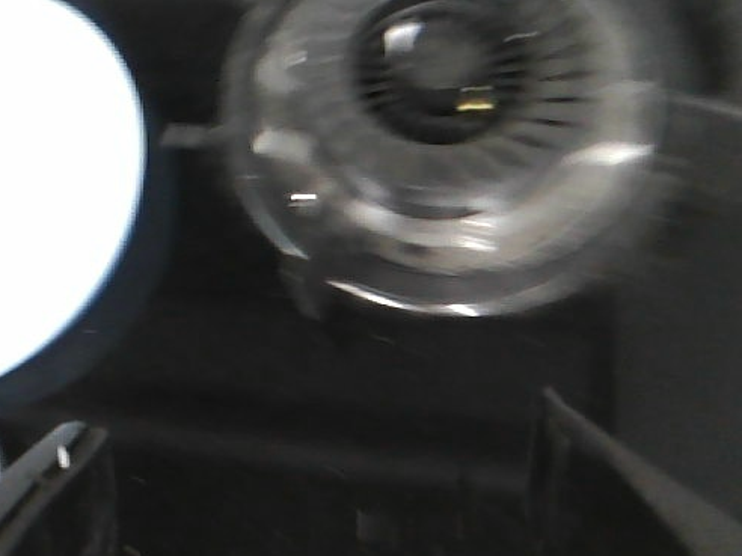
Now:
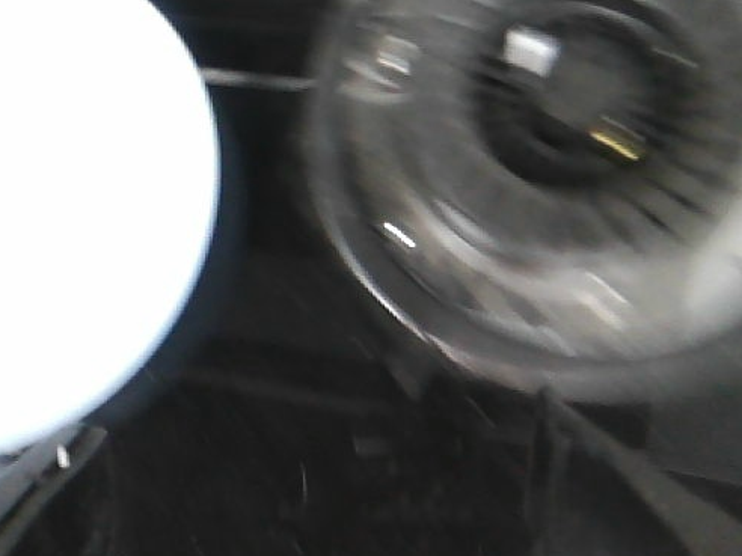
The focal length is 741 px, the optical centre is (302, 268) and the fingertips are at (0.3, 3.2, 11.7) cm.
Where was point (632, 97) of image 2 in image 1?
[485, 57]
